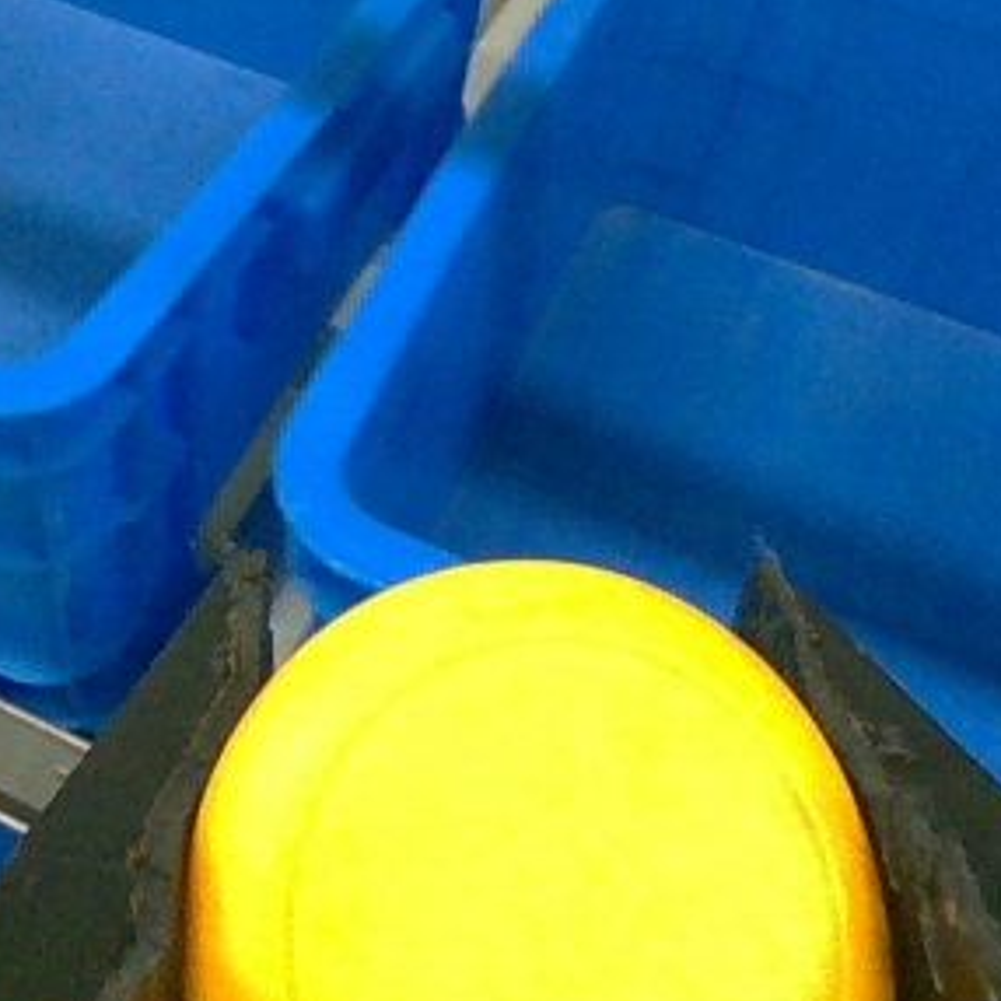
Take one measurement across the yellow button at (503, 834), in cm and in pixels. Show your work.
True size ~ 3.5 cm
Edge pixels: (194, 834), (866, 834)
Size in pixels = 866 - 194 = 672 px
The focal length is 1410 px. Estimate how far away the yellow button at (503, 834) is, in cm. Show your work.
Distance from the camera = focal length * true size / size in pixels = 1410 * 3.5 / 672 = 7.3 cm
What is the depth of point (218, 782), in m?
0.073
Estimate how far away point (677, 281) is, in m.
0.566
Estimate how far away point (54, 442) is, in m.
0.322
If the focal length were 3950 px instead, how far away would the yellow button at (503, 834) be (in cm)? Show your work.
Distance from the camera = focal length * true size / size in pixels = 3950 * 3.5 / 672 = 20.6 cm
